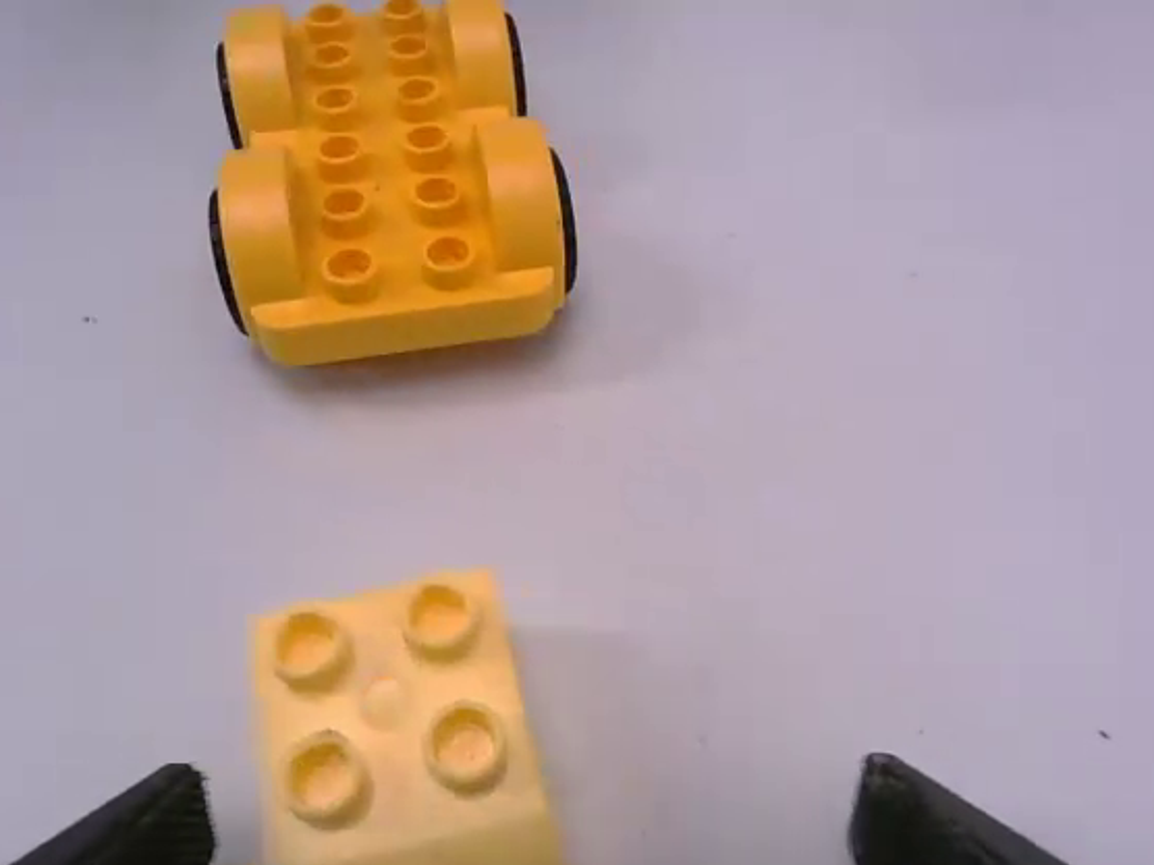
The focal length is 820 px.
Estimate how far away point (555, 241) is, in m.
0.14
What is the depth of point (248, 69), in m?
0.15
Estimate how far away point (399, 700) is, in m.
0.10
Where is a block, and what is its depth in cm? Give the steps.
Pixel: (401, 778)
Endpoints: (265, 815), (542, 774)
Size in pixels = √((542 - 265)² + (815 - 774)²) = 280 px
Actual size ≈ 3.1 cm
Distance from the camera = focal length · actual size / size in pixels = 820 · 3.1 / 280 = 9.1 cm
